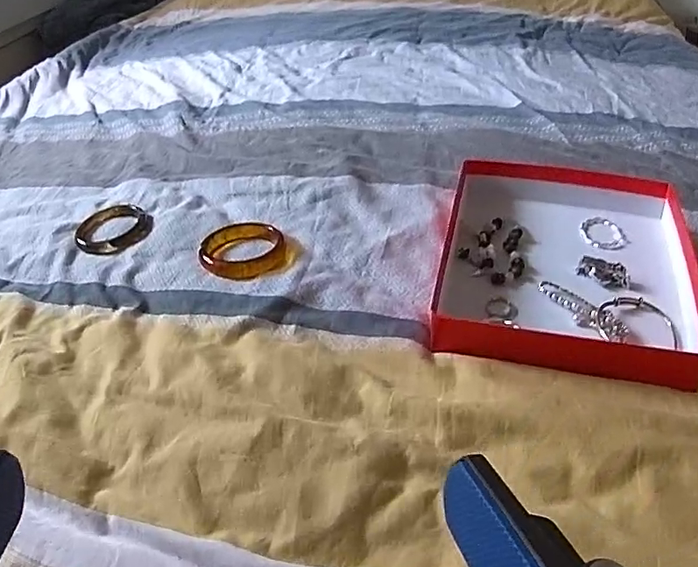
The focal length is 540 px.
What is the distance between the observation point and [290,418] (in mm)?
317

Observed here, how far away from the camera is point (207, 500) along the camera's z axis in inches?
10.89

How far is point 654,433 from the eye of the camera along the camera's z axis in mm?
289

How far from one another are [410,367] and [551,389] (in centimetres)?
9.5

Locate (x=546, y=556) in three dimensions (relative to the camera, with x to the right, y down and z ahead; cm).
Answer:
(3.6, 4.5, 8.0)

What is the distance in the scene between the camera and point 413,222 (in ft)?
1.579

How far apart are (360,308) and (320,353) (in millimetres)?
52

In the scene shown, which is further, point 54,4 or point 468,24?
point 54,4

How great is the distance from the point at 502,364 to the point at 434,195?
214mm

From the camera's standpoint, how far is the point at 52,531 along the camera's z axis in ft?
0.828

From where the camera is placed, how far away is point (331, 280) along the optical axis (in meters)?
0.428

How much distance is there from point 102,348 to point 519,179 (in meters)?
0.394

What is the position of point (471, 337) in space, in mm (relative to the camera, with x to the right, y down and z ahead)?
(81, 35, 348)

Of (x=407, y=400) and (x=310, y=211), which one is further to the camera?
(x=310, y=211)

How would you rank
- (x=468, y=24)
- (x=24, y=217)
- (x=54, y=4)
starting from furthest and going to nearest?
(x=54, y=4)
(x=468, y=24)
(x=24, y=217)

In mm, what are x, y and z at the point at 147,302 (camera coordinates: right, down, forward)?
(-162, 15, 416)

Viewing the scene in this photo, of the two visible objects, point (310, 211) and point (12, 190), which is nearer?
point (310, 211)

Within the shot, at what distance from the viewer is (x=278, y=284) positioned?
421 millimetres

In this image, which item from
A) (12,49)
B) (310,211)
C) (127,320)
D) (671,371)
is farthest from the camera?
(12,49)

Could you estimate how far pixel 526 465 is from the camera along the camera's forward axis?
0.957ft

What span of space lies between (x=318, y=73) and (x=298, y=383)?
0.668m

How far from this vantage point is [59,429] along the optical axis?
0.314 m

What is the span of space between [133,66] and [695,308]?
112.4cm
